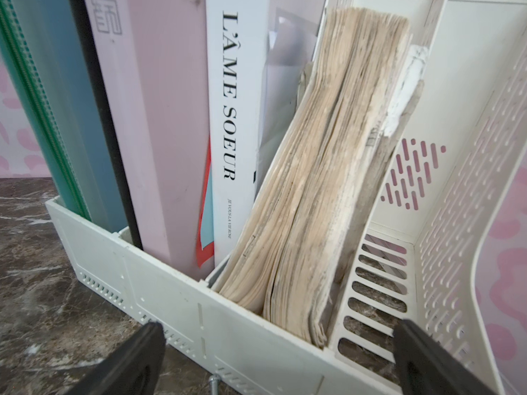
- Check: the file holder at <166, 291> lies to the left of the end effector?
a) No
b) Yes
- b)
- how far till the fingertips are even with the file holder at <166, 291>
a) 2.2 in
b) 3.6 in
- a)
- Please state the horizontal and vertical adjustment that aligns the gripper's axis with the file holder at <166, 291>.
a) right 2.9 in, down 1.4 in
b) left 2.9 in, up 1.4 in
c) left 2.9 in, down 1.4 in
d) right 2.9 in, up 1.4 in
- c)
